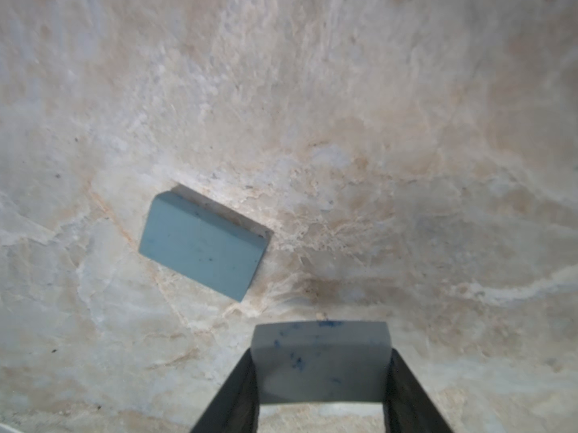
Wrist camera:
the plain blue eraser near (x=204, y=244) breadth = 2.6 cm
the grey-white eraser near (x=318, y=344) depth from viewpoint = 8.1 cm
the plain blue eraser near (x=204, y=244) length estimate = 4.3 cm
